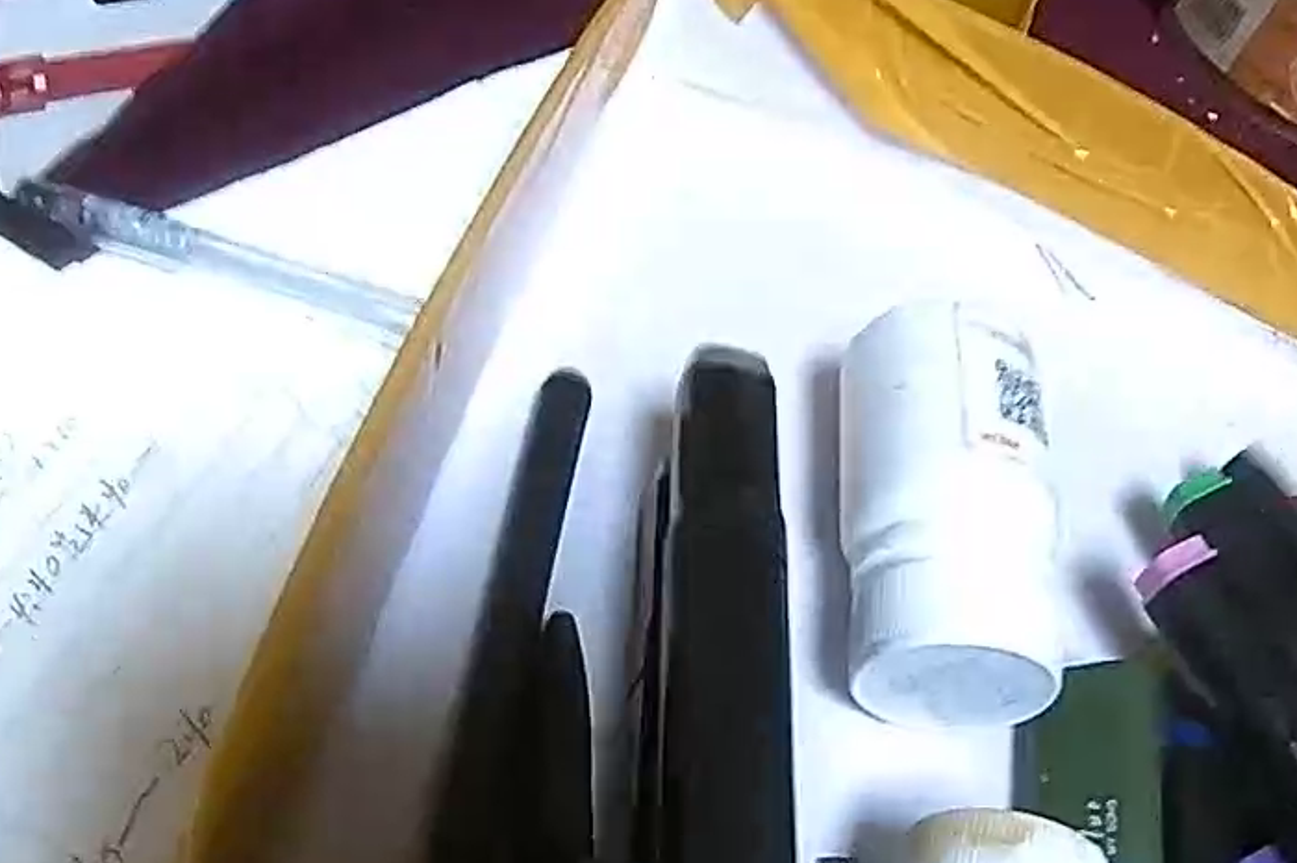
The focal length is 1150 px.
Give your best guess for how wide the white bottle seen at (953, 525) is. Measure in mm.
around 31 millimetres
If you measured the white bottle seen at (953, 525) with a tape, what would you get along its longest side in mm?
around 64 millimetres
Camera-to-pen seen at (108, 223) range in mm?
around 168 millimetres
